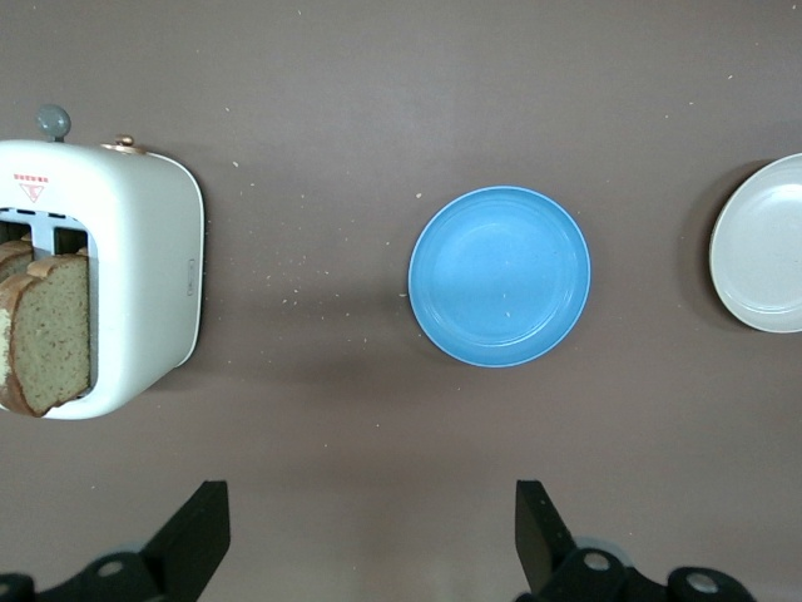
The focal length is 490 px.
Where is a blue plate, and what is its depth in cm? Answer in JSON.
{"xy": [499, 266], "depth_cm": 54.4}
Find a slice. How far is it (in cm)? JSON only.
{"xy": [45, 300], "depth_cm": 33.3}
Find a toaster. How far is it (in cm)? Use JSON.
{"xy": [123, 201], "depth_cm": 37.1}
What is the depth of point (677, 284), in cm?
56.2
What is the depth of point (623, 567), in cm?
10.2
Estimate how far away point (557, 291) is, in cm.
55.0
